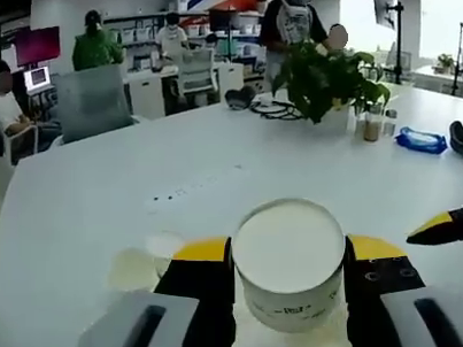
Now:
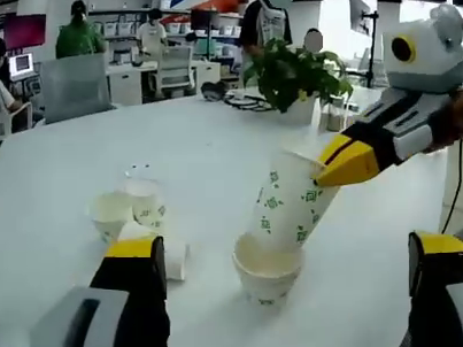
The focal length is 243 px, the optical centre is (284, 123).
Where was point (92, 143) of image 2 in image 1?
[111, 166]
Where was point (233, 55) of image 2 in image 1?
[255, 54]
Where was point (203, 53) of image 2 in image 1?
[225, 54]
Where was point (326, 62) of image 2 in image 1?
[361, 64]
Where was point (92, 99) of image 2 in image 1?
[112, 110]
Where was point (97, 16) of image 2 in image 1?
[113, 24]
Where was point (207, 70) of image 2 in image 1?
[229, 72]
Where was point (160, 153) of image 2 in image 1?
[185, 178]
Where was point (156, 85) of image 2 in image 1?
[178, 90]
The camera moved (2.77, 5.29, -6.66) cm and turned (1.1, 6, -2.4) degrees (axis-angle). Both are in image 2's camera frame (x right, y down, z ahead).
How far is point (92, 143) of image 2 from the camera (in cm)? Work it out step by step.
Match in image 1: (111, 166)
Lens distortion: too large to triangulate
Depth by eye ≈ 57.2 cm
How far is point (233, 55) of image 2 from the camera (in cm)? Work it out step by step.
Match in image 1: (255, 54)
Lens distortion: small
Without the rotation = (255, 54) rotated by (-1.1, -6, 2.4) degrees = (232, 56)
Shift in x = 232 - 233 = -1 px, too small to triangulate
Depth by eye ≈ 549.0 cm
